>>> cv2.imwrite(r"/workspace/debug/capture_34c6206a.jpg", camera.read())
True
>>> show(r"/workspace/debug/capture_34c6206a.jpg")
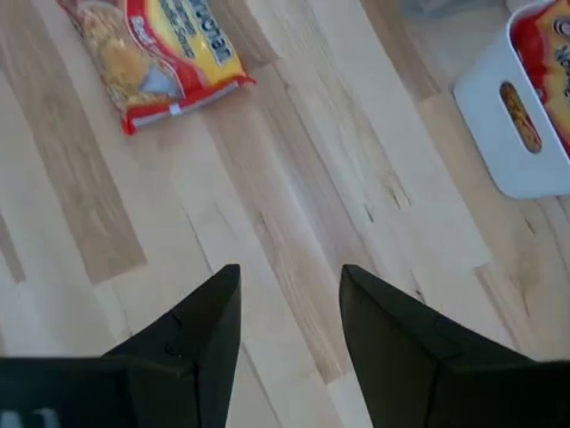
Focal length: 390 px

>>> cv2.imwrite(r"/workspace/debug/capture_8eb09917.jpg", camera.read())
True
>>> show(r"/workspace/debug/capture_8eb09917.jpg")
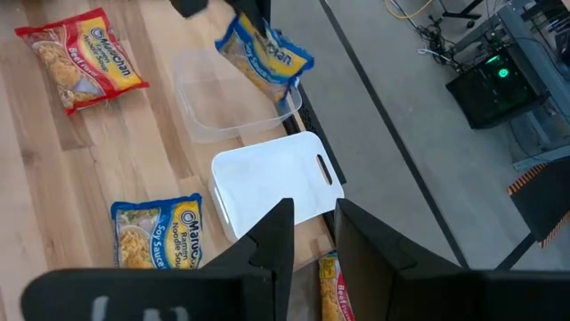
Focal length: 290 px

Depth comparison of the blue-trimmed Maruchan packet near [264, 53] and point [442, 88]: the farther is point [442, 88].
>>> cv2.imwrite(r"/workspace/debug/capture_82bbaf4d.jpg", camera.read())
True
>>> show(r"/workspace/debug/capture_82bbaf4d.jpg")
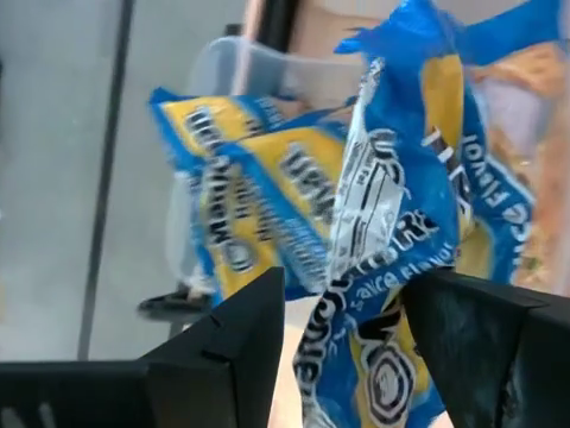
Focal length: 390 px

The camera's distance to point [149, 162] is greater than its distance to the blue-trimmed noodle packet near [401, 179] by 147.0 cm.
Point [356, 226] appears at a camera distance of 9.6 cm.
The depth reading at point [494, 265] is 11.1 cm.
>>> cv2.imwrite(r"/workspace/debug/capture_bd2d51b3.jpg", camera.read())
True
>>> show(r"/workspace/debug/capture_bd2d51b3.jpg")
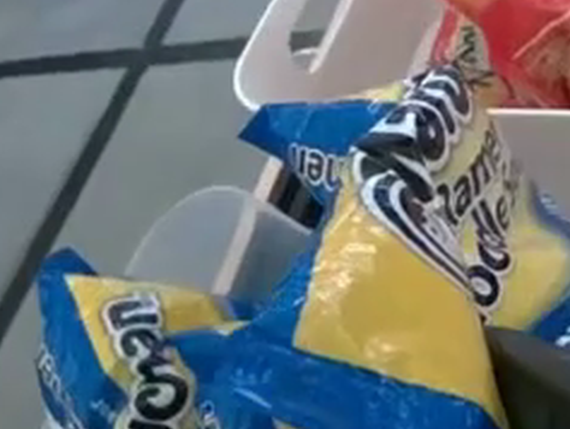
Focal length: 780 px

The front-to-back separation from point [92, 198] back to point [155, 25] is 27.7 cm.
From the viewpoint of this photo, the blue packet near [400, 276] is 8.9 cm away.
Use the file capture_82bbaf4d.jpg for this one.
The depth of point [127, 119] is 163.0 cm.
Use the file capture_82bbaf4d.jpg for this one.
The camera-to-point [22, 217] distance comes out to 206.7 cm.
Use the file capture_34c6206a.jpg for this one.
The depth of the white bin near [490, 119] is 32.5 cm.
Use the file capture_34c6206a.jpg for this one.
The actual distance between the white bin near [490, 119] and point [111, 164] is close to 31.1 cm.
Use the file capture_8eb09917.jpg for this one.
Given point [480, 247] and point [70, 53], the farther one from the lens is point [480, 247].
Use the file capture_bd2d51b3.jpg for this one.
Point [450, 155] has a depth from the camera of 11.1 cm.
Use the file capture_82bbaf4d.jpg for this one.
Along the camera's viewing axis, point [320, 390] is 9.3 cm out.
